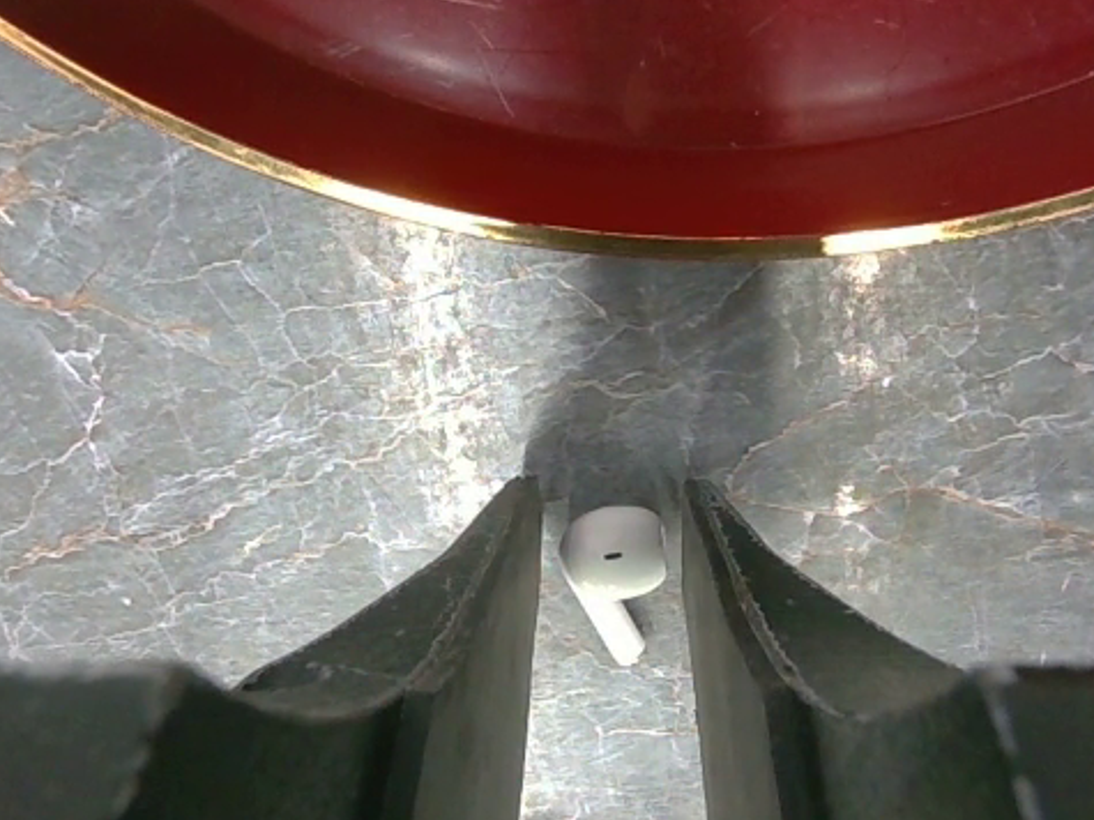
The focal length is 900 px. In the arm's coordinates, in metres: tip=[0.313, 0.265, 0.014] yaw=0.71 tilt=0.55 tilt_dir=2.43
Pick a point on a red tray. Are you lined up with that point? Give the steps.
Red tray: pixel (802, 38)
Going straight down, the gripper lands at: (612, 493)
Error right in the picture ≈ 0.028 m
Error up in the picture ≈ 0.072 m
Picture right, in the arm's axes = (cos(yaw), sin(yaw)) = (cos(0.71), sin(0.71)) = (0.758, 0.652)
Picture up, in the arm's axes = (-sin(yaw), cos(yaw)) = (-0.652, 0.758)
Move = error right × picture right + error up × picture up = 0.028 × (0.758, 0.652) + 0.072 × (-0.652, 0.758) = (-0.026, 0.073) m
New position = tip + move = (0.313, 0.265) + (-0.026, 0.073) = (0.287, 0.338) m
Distance to move = √((-0.026)² + 0.073²) = 0.077 m
Lined up (within 0.02 m)? 0.077 ≥ 0.02, so no
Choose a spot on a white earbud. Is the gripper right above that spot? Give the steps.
White earbud: pixel (613, 558)
Going straight down, the gripper lands at: (612, 493)
Error right in the picture ≈ 0.001 m
Error up in the picture ≈ -0.008 m
Picture right, in the arm's axes = (cos(yaw), sin(yaw)) = (cos(0.71), sin(0.71)) = (0.758, 0.652)
Picture up, in the arm's axes = (-sin(yaw), cos(yaw)) = (-0.652, 0.758)
Move = error right × picture right + error up × picture up = 0.001 × (0.758, 0.652) + (-0.008) × (-0.652, 0.758) = (0.006, -0.005) m
New position = tip + move = (0.313, 0.265) + (0.006, -0.005) = (0.319, 0.260) m
Distance to move = √(0.006² + (-0.005)²) = 0.008 m
Lined up (within 0.02 m)? 0.008 < 0.02, so yes
